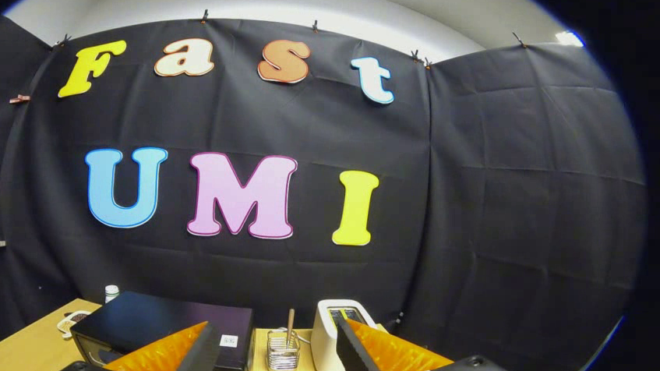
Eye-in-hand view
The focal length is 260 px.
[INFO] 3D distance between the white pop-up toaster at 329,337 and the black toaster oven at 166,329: 13.3in
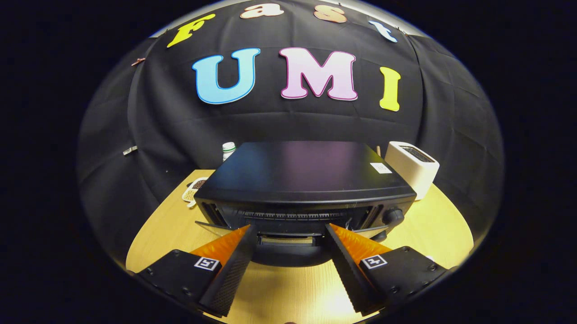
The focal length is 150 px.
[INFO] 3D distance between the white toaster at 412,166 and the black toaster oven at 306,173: 14.6in
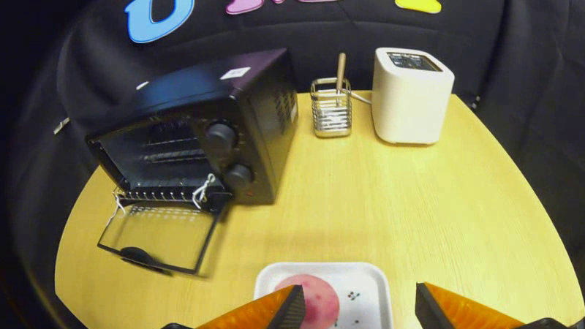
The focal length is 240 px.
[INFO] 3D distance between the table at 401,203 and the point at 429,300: 8.8in
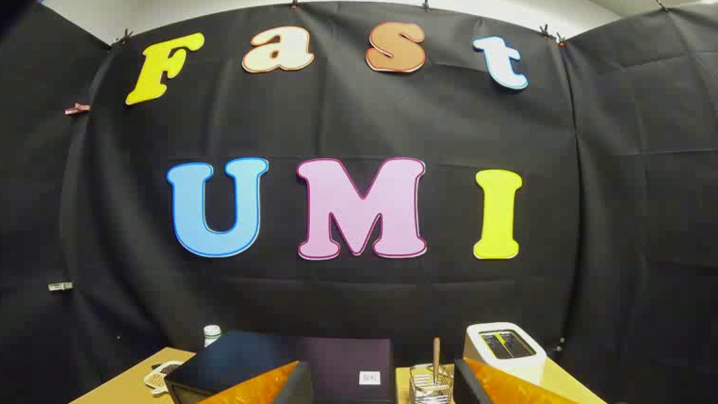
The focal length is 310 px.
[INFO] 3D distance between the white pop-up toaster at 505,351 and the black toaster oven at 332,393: 13.1in
